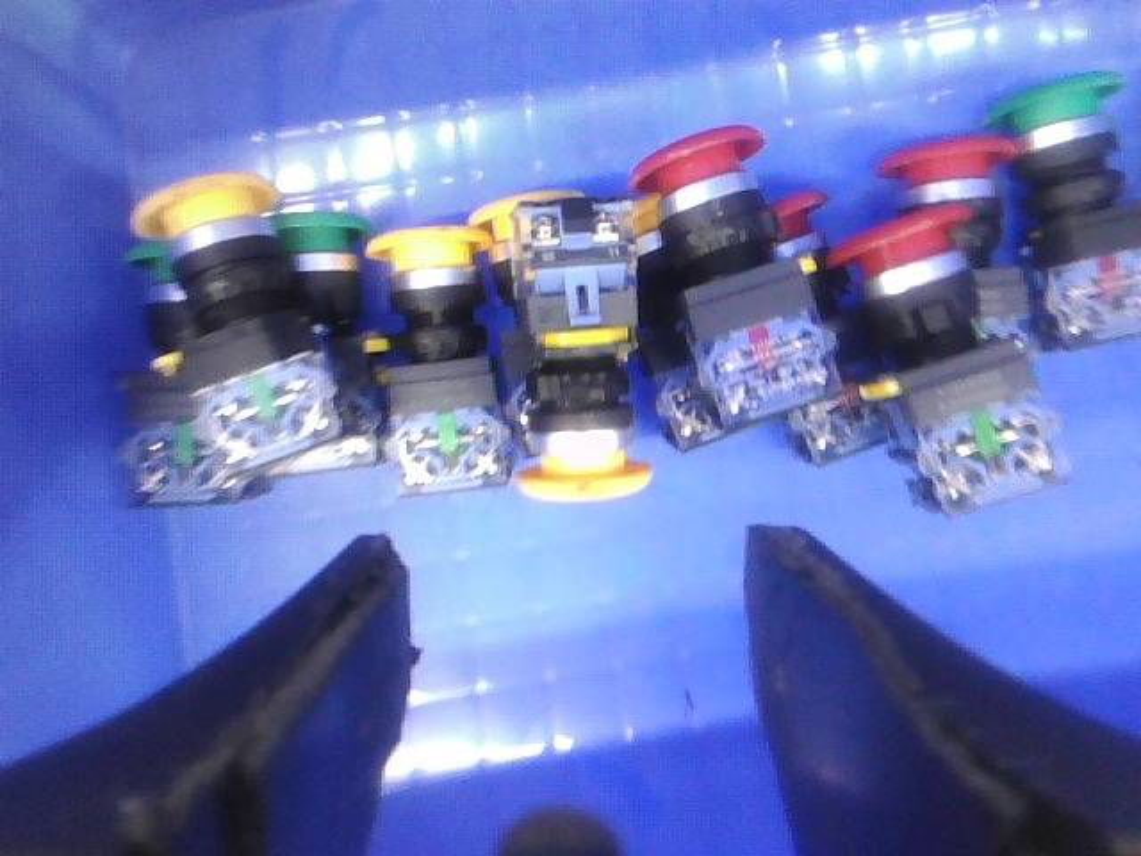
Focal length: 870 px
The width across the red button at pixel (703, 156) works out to 12 mm.
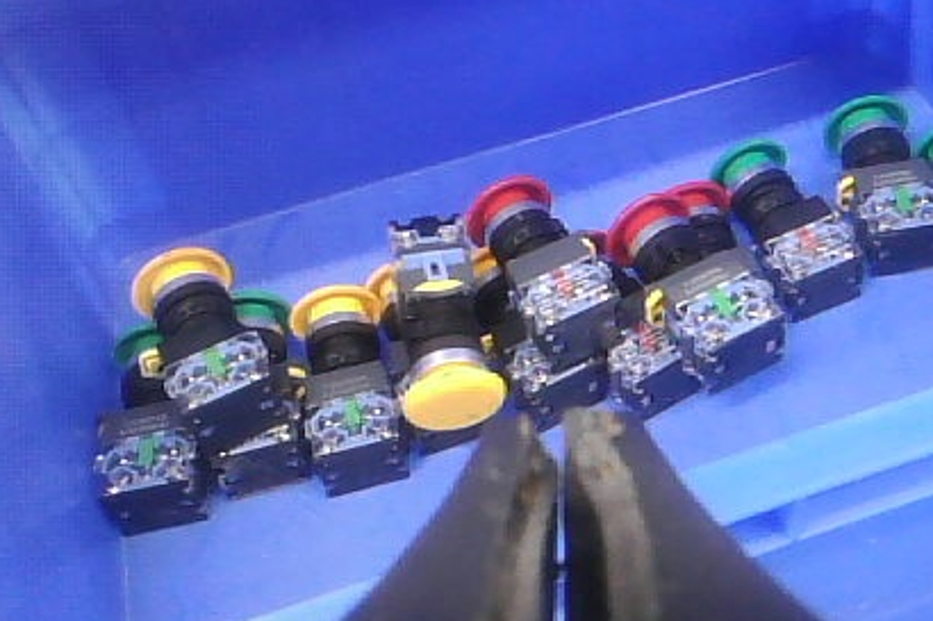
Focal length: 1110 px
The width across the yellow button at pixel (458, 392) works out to 37 mm.
